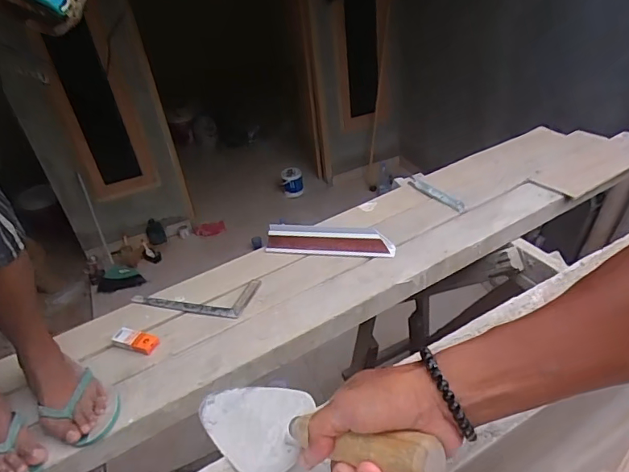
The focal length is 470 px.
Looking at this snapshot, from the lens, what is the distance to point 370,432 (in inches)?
12.49

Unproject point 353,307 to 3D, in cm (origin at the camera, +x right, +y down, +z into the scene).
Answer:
(8.6, 15.4, 102.0)

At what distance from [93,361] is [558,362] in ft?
3.058

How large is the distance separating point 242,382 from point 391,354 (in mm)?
1329

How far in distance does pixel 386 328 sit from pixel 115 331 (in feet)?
4.259

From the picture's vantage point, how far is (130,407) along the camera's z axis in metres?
0.864

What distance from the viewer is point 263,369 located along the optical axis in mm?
958

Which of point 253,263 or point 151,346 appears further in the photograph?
point 253,263

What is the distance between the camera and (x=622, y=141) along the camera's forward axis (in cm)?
140.3

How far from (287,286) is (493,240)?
0.522 m

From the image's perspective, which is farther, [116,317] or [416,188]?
[416,188]

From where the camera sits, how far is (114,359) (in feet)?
3.248

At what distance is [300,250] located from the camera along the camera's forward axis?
1.207 metres

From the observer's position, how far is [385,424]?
31.2cm

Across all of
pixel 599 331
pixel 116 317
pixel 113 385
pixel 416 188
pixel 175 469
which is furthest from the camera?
pixel 175 469

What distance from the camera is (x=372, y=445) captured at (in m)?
0.315

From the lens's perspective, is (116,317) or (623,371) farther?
(116,317)

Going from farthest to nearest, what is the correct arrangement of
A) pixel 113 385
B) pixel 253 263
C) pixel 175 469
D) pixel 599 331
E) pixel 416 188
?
pixel 175 469 → pixel 416 188 → pixel 253 263 → pixel 113 385 → pixel 599 331

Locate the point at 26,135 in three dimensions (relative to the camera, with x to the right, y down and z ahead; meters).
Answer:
(-1.487, -0.518, 2.494)

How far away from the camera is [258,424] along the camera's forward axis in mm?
452

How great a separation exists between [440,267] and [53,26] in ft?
2.871

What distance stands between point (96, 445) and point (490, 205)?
1049mm

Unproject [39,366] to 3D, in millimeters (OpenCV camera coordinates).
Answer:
(-492, 235, 861)
